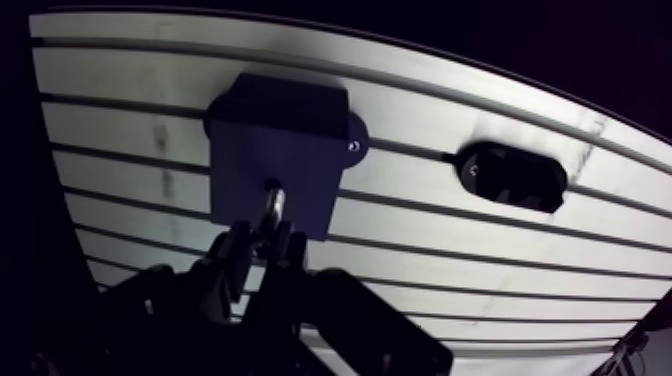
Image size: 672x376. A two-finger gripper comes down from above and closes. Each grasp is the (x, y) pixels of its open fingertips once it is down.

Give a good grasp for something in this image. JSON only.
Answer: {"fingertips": [[517, 210], [534, 133]]}

